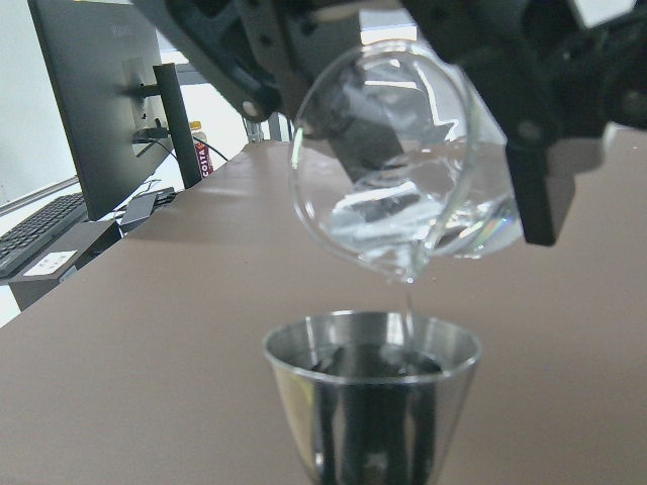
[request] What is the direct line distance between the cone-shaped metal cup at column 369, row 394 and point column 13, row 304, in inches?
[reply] approximately 31.4 inches
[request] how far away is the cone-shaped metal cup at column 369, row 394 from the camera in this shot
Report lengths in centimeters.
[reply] approximately 19.0 centimeters
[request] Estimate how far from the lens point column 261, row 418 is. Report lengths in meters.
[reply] approximately 0.381 meters
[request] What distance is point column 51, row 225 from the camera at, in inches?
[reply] approximately 40.5 inches
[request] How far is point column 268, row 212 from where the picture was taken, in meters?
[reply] approximately 0.786 meters
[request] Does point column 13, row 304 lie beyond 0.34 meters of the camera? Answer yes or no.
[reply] yes
